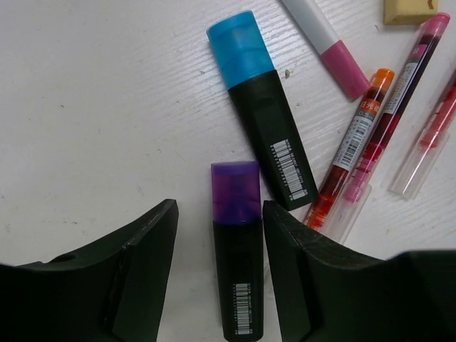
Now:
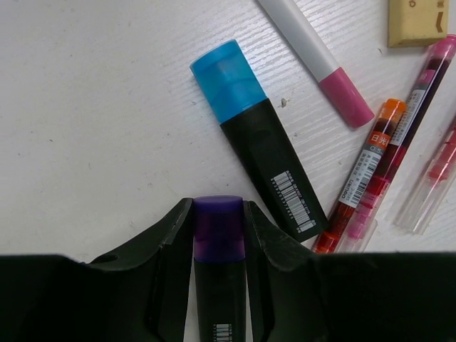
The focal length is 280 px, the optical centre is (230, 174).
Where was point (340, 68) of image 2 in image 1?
[340, 41]
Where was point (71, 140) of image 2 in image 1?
[82, 106]
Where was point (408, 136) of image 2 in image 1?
[402, 105]
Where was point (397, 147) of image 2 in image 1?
[392, 115]
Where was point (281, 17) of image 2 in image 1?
out of view
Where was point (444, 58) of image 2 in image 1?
[435, 34]
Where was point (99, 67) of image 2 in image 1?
[111, 36]
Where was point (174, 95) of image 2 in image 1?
[183, 65]
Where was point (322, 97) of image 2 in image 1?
[323, 69]
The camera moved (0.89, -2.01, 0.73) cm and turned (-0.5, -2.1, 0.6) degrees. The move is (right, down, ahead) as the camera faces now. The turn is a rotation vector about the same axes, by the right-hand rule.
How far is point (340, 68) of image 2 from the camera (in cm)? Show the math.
Match in image 1: (340, 41)
Lens distortion: small
With the camera's turn undone = (340, 41) rotated by (0.5, 2.1, -0.6) degrees = (351, 35)
Disparity in y = 35 − 68 = -33 px
Pixels from centre = 35 − 174 = -139 px
Depth = (focal length × move down − pixels from centre × move ahead) / disparity = (280 × (-2.01) − (-139) × 0.73) / (-33) = (-562.8 − (-101.47)) / (-33) = -461.33 / (-33) = 14.0 cm
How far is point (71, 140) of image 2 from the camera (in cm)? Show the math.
Match in image 1: (82, 106)
Lens distortion: small
With the camera's turn undone = (82, 106) rotated by (0.5, 2.1, -0.6) degrees = (94, 106)
Disparity in y = 106 − 140 = -34 px
Pixels from centre = 106 − 174 = -68 px
Depth = (focal length × move down − pixels from centre × move ahead) / disparity = (280 × (-2.01) − (-68) × 0.73) / (-34) = (-562.8 − (-49.64)) / (-34) = -513.16 / (-34) = 15.1 cm
